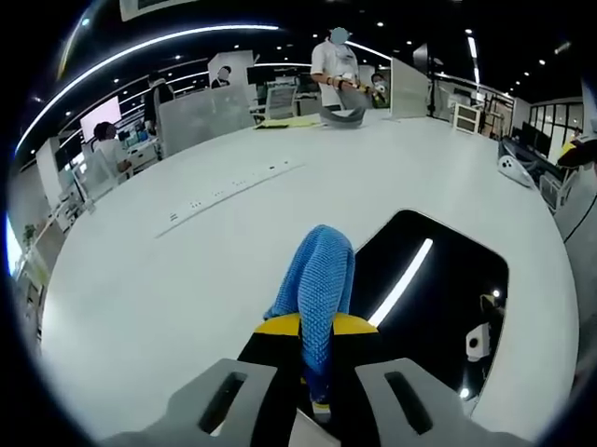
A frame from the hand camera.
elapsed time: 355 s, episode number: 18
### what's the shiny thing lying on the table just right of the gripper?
it's a flat, glossy black panel with angled corners that reflects the ceiling lights.

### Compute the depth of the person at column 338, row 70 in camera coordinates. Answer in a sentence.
The person at column 338, row 70 appears at a camera distance of 111.0 cm.

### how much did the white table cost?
i can't tell what the table cost from a photo.

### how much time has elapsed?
355 seconds have elapsed.

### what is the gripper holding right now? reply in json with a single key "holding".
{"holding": "blue cloth"}

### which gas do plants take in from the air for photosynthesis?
carbon dioxide

